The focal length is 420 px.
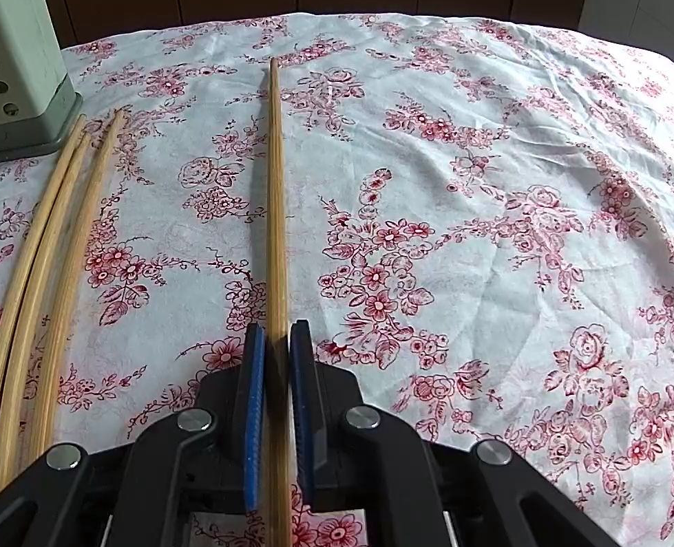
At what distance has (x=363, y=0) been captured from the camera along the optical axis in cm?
118.1

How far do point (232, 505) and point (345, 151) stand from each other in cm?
16.1

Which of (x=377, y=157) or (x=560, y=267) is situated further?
(x=377, y=157)

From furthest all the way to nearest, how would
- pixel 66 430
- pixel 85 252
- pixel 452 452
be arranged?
pixel 85 252, pixel 66 430, pixel 452 452

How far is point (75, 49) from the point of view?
0.827 feet

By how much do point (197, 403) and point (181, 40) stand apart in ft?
0.88

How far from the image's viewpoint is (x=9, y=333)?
0.391 feet

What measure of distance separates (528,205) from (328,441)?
0.15m

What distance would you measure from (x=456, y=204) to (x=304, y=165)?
0.07m

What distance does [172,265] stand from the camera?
0.15 meters

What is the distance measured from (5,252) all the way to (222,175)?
105 millimetres

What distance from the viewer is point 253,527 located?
10.0 cm

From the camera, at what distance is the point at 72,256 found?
14.1 centimetres

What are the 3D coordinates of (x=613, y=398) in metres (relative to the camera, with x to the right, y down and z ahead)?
(0.100, 0.046, 0.125)

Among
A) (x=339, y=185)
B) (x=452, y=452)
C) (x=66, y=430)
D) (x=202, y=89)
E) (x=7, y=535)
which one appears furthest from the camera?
(x=202, y=89)

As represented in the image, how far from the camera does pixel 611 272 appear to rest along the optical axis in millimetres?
156

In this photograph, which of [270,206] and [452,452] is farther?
[270,206]

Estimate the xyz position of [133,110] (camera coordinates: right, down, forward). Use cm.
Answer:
(-11.2, -9.0, 20.4)

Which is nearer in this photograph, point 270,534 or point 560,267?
point 270,534

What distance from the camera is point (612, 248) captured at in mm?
165

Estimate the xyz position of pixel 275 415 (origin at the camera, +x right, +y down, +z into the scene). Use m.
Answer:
(-0.017, 0.042, 0.118)

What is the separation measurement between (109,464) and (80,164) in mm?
160

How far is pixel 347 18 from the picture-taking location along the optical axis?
28.9 centimetres
